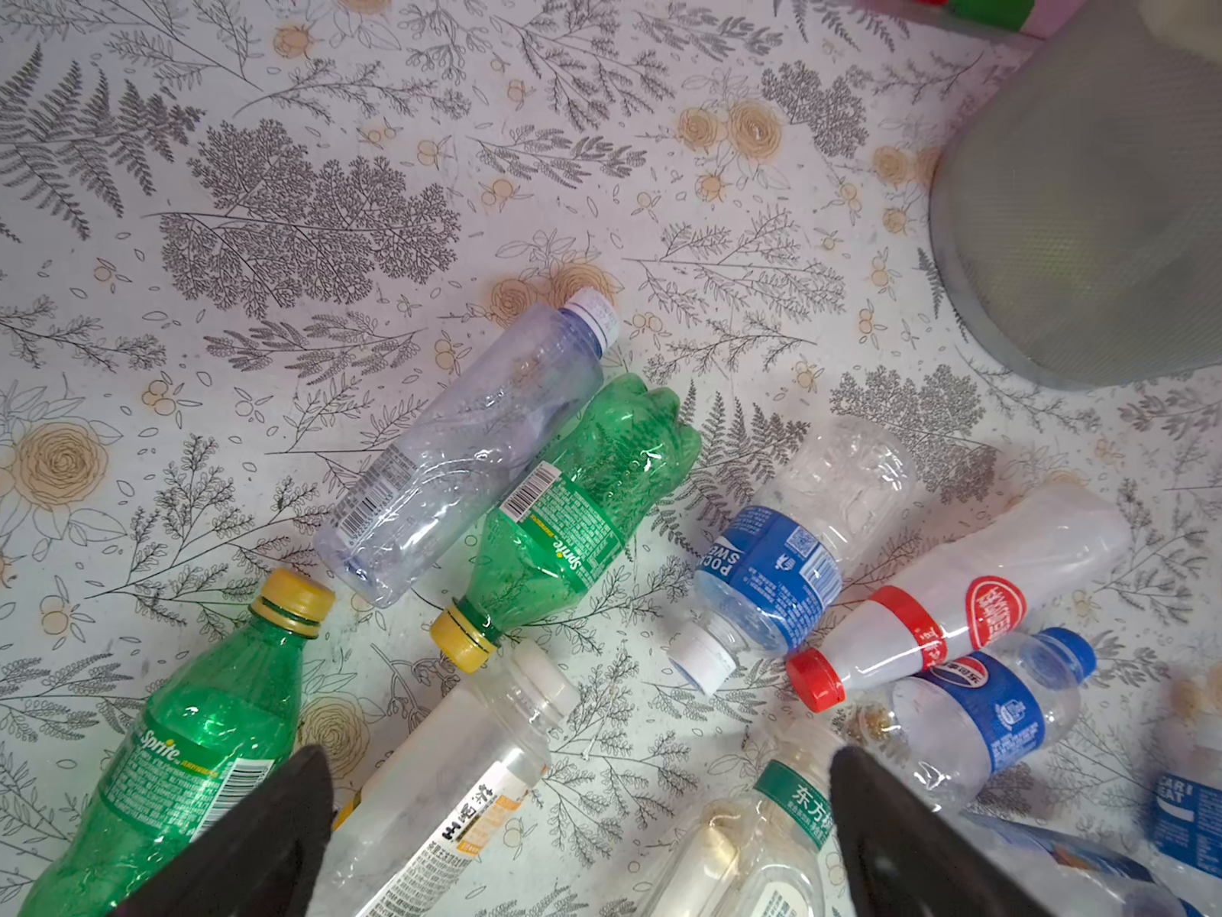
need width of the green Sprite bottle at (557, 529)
~5.6 centimetres.
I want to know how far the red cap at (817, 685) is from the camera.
~28.9 centimetres.
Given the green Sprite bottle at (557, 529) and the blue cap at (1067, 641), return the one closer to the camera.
The green Sprite bottle.
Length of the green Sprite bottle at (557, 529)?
~16.0 centimetres.
